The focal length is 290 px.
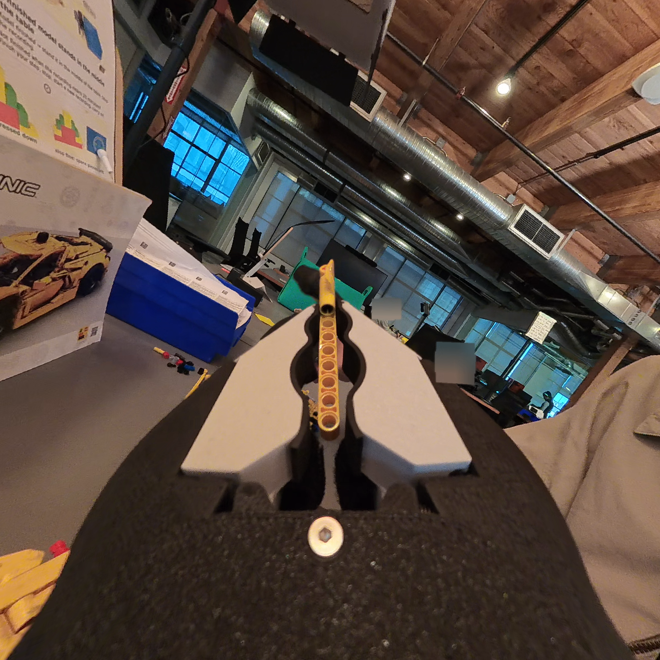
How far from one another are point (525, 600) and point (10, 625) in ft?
0.516

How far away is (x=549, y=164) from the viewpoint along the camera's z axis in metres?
3.410

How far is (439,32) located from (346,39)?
10.634 ft

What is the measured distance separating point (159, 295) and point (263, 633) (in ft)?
1.606

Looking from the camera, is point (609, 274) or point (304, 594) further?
point (609, 274)

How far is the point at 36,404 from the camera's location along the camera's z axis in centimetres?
25.3

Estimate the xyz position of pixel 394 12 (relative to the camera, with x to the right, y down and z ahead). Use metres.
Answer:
(0.620, -3.049, 2.856)

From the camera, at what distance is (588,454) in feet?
1.154

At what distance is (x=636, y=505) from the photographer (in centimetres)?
28.2

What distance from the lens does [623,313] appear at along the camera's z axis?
154.41 inches

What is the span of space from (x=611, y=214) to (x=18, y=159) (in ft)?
14.941

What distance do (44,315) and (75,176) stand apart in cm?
13.0

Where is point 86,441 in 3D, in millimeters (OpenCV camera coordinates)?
(-204, 94, 247)

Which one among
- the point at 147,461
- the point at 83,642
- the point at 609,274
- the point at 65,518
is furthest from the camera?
the point at 609,274

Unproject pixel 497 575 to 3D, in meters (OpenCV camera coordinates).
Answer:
(0.026, 0.038, 0.045)

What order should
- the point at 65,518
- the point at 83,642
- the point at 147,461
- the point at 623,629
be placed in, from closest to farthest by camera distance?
the point at 83,642, the point at 147,461, the point at 65,518, the point at 623,629

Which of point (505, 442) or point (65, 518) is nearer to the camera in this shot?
point (505, 442)

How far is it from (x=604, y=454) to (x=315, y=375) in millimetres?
398

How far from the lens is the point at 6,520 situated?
174 millimetres

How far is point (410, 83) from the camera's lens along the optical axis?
351.6 cm

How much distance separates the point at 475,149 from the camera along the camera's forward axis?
3.901m

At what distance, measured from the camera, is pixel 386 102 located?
3760mm

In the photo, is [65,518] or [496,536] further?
[65,518]
